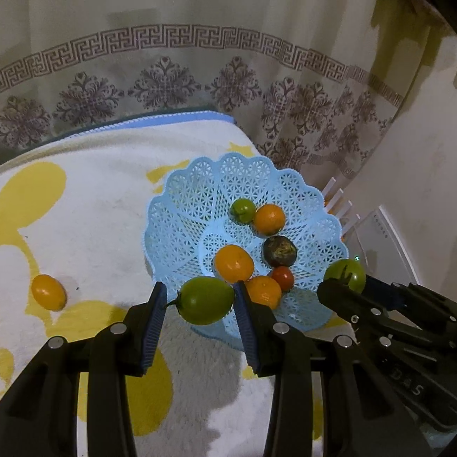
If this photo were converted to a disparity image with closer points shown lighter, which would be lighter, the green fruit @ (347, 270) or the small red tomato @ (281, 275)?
the green fruit
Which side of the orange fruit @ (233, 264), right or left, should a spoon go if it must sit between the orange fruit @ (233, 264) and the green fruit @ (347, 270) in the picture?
right
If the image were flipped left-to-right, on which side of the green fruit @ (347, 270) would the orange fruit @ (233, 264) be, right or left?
right
